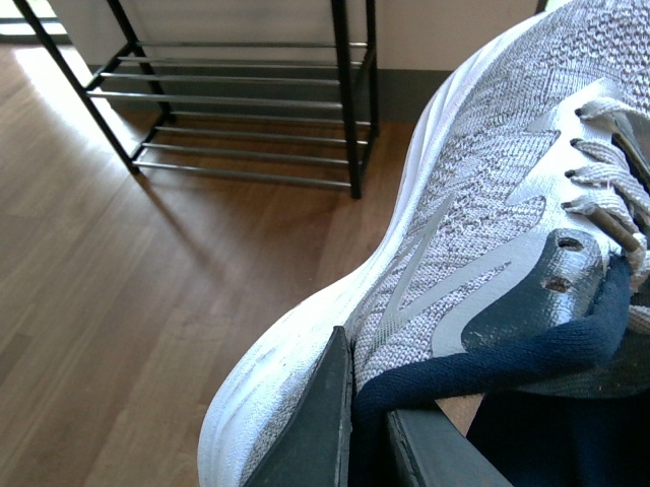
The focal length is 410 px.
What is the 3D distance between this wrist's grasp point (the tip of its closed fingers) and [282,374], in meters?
0.027

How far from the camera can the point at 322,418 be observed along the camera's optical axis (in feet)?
0.217

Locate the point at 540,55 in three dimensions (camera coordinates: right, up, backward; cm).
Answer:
(7.5, 6.7, -13.9)

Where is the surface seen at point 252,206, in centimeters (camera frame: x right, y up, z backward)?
(-15.4, 8.8, -85.4)

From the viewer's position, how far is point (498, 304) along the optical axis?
7.2 centimetres

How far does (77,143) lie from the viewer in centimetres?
106.6

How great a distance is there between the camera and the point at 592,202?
0.275ft

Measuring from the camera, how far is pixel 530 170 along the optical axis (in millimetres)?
100

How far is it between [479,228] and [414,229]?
30 mm

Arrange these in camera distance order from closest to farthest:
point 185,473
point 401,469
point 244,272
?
point 401,469, point 185,473, point 244,272

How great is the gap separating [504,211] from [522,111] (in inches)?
2.00

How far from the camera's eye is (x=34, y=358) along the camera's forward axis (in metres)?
0.700

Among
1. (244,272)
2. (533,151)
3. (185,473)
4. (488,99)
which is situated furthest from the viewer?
(244,272)

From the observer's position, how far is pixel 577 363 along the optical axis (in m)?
0.063

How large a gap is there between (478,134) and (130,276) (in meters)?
0.781

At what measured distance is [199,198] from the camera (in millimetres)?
888

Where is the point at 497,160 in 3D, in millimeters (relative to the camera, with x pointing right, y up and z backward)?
(47, 24, -110)

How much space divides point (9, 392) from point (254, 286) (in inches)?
17.29

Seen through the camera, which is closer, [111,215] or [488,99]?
[488,99]

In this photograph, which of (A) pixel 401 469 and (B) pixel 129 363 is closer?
(A) pixel 401 469

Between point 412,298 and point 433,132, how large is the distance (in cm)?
11.1

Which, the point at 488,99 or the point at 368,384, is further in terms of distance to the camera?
the point at 488,99

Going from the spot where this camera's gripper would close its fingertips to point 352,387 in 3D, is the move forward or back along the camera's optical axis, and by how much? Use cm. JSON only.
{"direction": "back", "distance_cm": 2.7}

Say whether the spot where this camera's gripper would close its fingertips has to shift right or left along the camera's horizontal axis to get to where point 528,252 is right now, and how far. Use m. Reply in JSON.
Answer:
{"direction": "right", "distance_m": 0.032}

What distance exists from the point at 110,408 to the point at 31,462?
0.126 meters

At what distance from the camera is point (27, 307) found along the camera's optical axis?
0.763m

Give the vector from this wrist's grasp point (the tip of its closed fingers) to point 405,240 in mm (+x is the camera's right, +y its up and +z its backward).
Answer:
(16, 25, -21)
